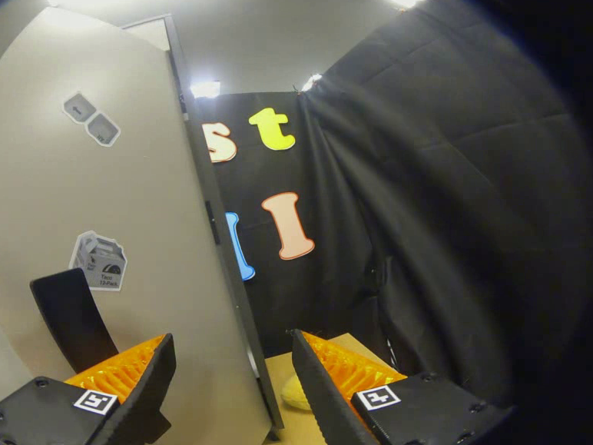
the spot at [339, 317] distance to camera (centimetres): 107.5
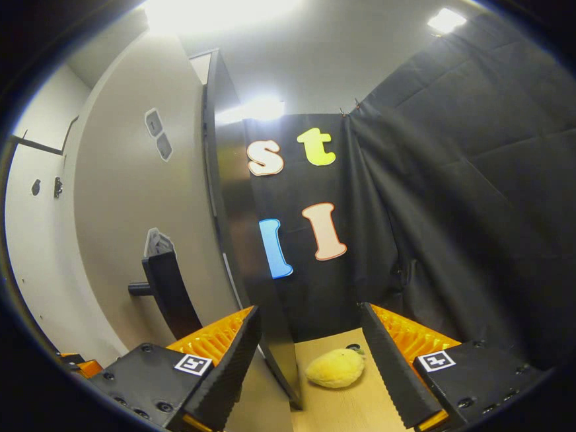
the spot at [318, 214] distance to camera (centimetres): 103.0
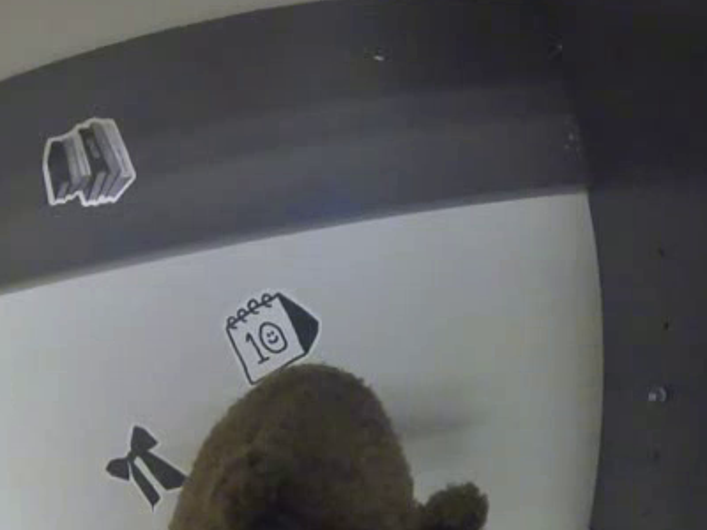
the spot at [585, 437] distance to camera (centimetres): 26.9
